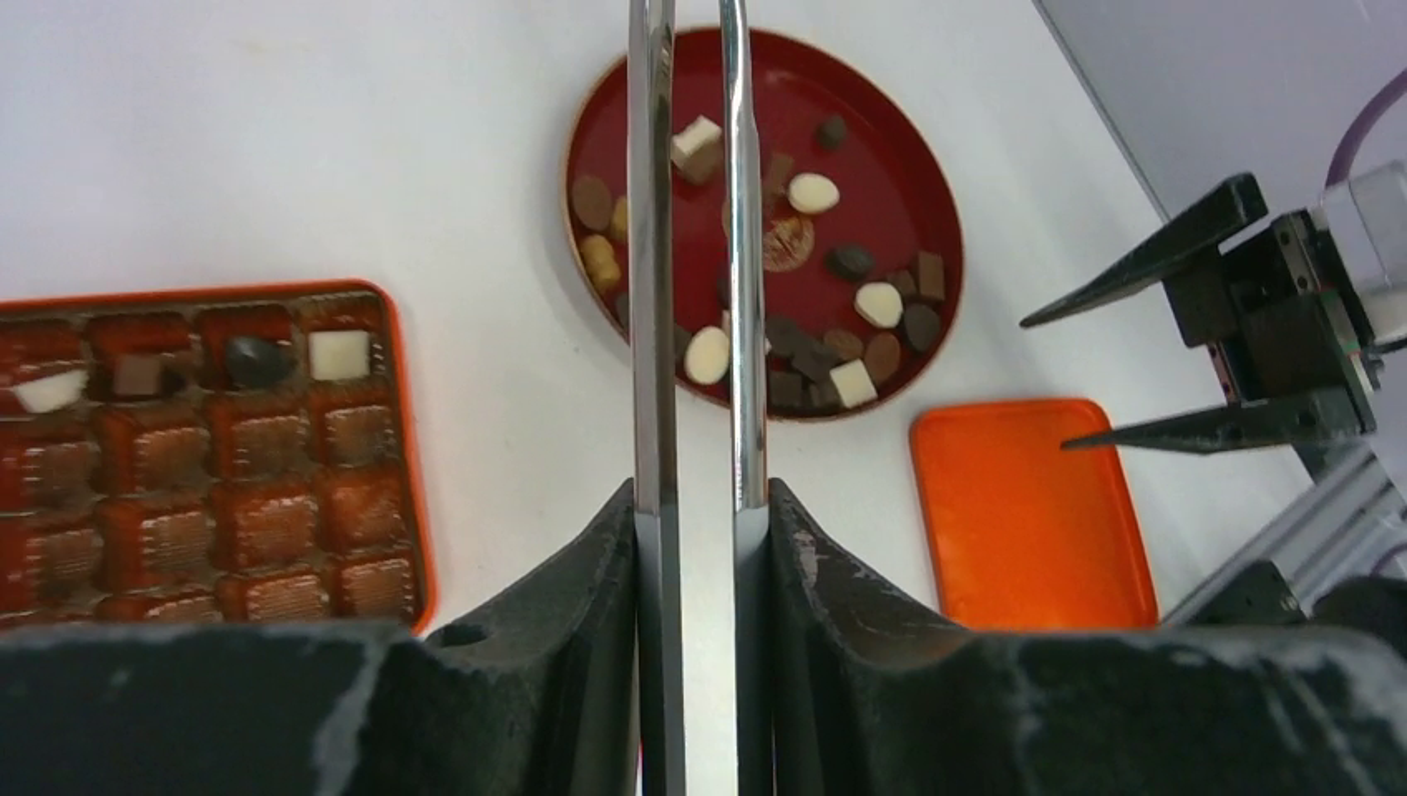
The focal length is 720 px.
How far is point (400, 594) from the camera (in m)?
0.371
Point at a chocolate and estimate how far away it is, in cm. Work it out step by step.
Position in the image: (593, 206)
Edges: (591, 176), (591, 229)
Span in the image = 229 − 176 = 53 px
Real span ≈ 3.5 cm
Distance = focal length × real span ÷ span in the image = 720 × 3.5 ÷ 53 = 47.5 cm
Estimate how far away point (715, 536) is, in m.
0.447
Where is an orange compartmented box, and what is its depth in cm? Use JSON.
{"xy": [213, 501], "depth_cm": 35.1}
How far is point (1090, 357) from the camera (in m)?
0.592
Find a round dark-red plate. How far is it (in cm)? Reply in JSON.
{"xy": [891, 216], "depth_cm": 55.6}
